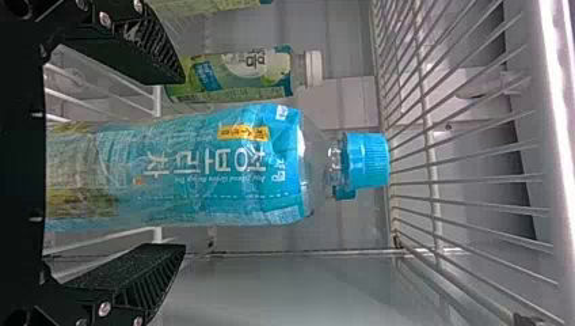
How far is point (313, 98) from where the picture was taken?
[1] 238 mm
[2] 479 mm
Answer: 2
How far is point (316, 71) from where the picture was taken?
[1] 321 mm
[2] 1509 mm
[3] 696 mm
Answer: 1
How far is point (479, 118) from where the picture was taken?
[1] 101 mm
[2] 450 mm
[3] 48 mm
[4] 213 mm
Answer: 2
How far is point (349, 25) from where the picture was taken?
[1] 717 mm
[2] 332 mm
[3] 488 mm
[4] 226 mm
Answer: 3
How far is point (35, 129) from where the picture was taken?
[1] 151 mm
[2] 81 mm
Answer: 2
How far is point (476, 185) from where the picture was taken?
[1] 706 mm
[2] 1119 mm
[3] 446 mm
Answer: 3
distance point (479, 118) and point (387, 246)
[1] 712 mm
[2] 415 mm
[3] 1220 mm
[4] 242 mm
Answer: 4
